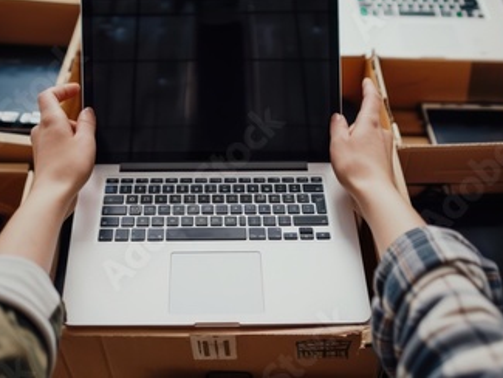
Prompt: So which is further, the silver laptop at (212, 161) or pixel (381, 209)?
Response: the silver laptop at (212, 161)

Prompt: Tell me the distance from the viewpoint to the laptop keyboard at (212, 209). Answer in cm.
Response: around 93.5cm

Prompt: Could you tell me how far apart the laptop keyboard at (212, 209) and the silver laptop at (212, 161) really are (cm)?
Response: around 7.0cm

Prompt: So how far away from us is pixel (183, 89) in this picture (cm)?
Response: around 96.2cm

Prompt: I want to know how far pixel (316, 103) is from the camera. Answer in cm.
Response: around 95.4cm

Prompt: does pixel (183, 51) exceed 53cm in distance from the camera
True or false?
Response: true

